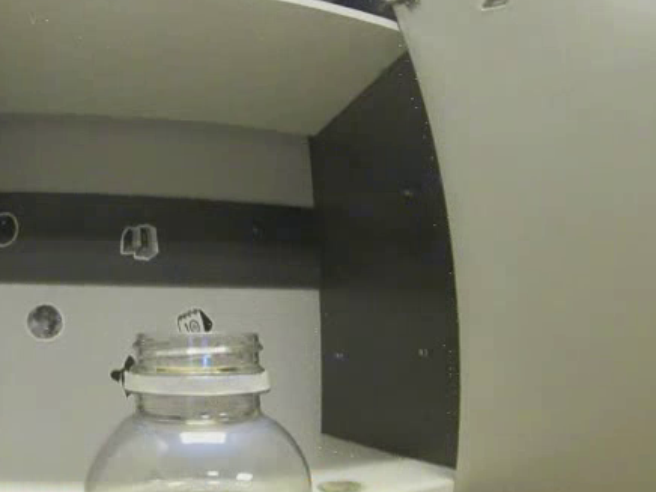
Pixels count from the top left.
Input: Who's closer to the camera, the surface at 127,30 or the surface at 306,416?
Output: surface at 127,30
Input: Distance of the surface at 209,206 from the lens (m)?
Output: 0.562
Input: What's the camera depth reading for the open cabinet at 45,413 (m)?
Output: 0.424
